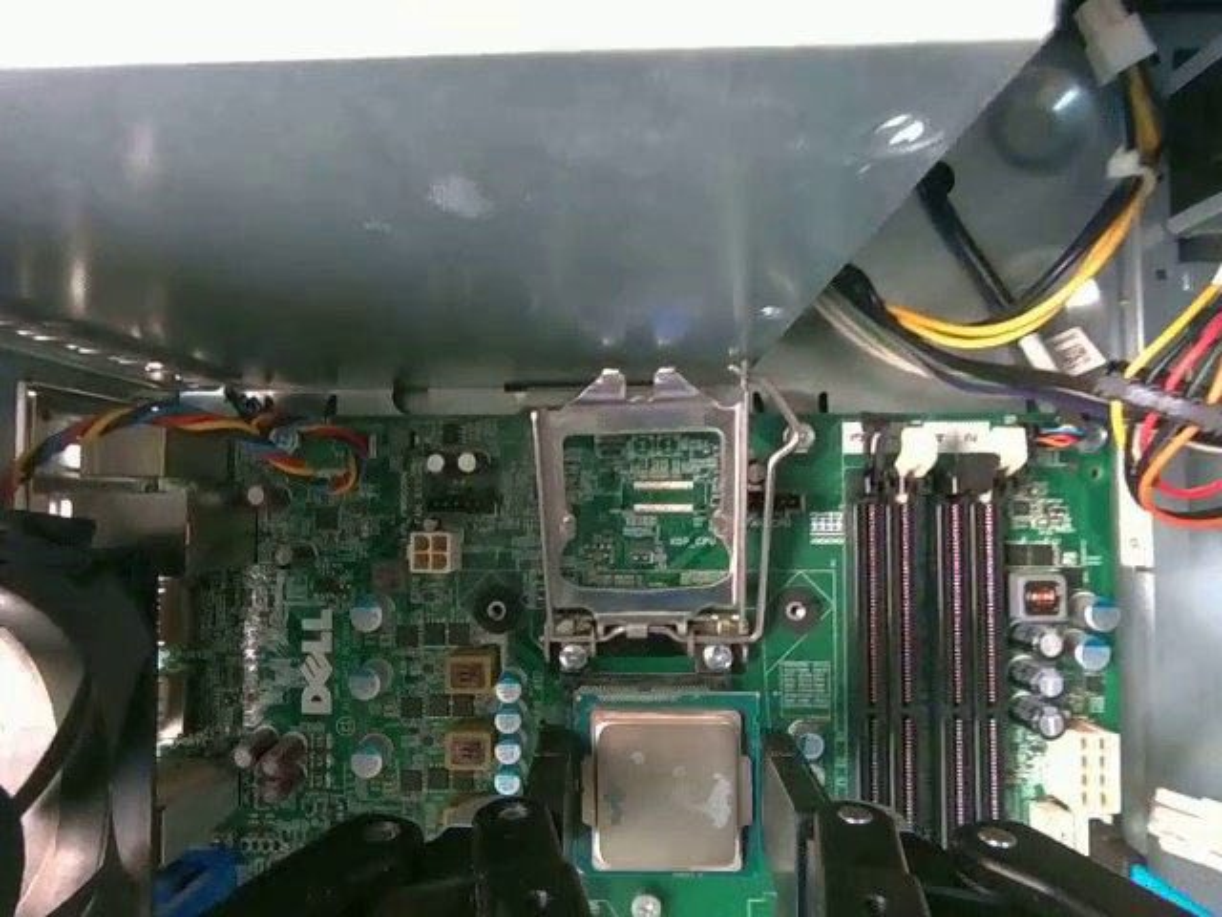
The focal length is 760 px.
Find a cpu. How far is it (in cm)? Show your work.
Position in the image: (667, 786)
Endpoints: (668, 707), (668, 872)
Apparent size = 872 - 707 = 165 px
True size ≈ 3.5 cm
Distance = focal length × true size / apparent size = 760 × 3.5 / 165 = 16.1 cm
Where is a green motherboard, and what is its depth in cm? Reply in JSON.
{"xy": [382, 574], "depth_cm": 18.9}
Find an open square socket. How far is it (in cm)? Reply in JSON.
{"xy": [638, 507], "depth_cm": 18.9}
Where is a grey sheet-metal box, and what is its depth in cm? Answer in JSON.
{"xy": [478, 190], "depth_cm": 7.5}
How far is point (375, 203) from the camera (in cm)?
7.9
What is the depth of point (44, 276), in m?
0.103
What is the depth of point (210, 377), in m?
0.185
